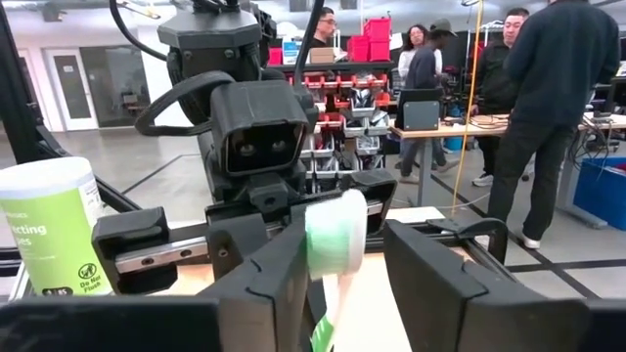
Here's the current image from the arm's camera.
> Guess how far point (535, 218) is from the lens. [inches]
78.3 in
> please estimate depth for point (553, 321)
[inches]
1.6 in
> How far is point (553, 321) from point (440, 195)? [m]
3.120 m
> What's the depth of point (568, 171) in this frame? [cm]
253.8 cm
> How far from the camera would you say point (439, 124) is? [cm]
220.1 cm
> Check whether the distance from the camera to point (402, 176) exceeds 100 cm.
yes
